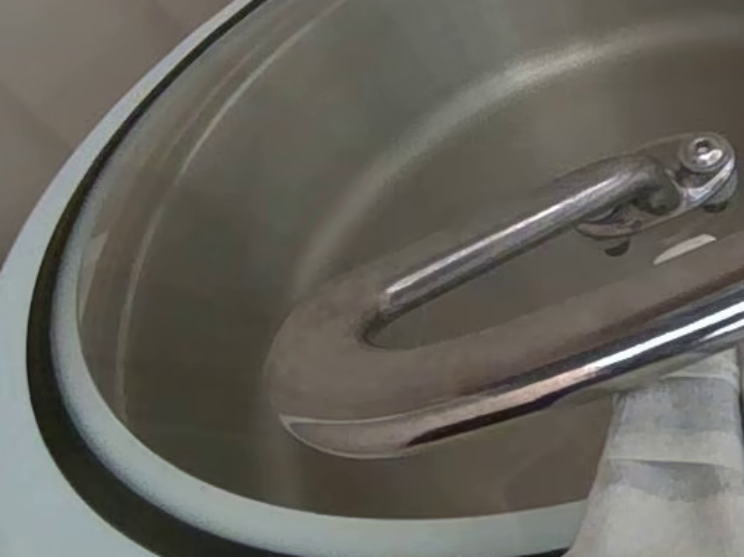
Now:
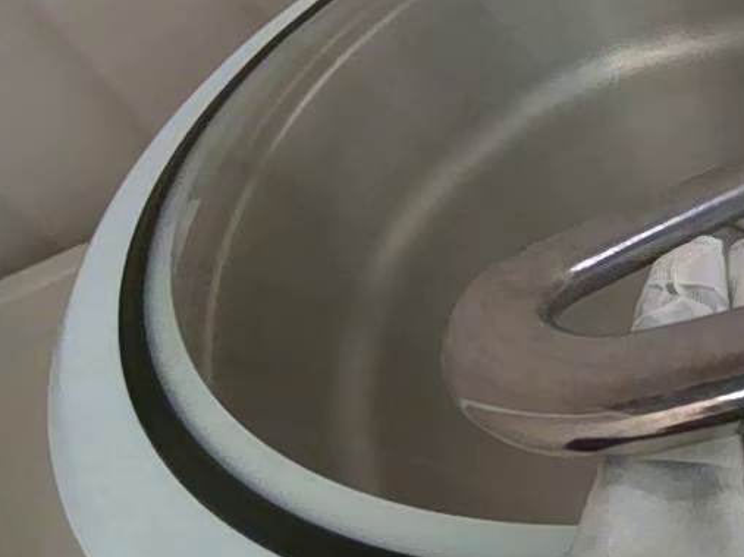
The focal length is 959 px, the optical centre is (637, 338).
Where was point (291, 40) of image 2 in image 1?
[193, 64]
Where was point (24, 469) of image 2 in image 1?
out of view
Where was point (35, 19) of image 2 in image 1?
out of view
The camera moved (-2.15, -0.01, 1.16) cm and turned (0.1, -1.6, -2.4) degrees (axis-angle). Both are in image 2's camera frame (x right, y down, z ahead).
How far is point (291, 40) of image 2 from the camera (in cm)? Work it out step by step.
In image 1: (193, 64)
Lens distortion: small
Without the rotation = (193, 64) rotated by (-0.1, 1.6, 2.4) degrees = (237, 52)
Shift in x = 237 − 291 = -54 px
Pixels from centre = 237 − 637 = -400 px
Depth = (focal length × move right − pixels from centre × move ahead) / shift = (959 × (-2.15) − (-400) × 1.16) / (-54) = (-2061.85 − (-464)) / (-54) = -1597.85 / (-54) = 29.6 cm
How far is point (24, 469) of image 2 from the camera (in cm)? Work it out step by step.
In image 1: out of view, so can't triangulate
Depth by eye ≈ 42.2 cm
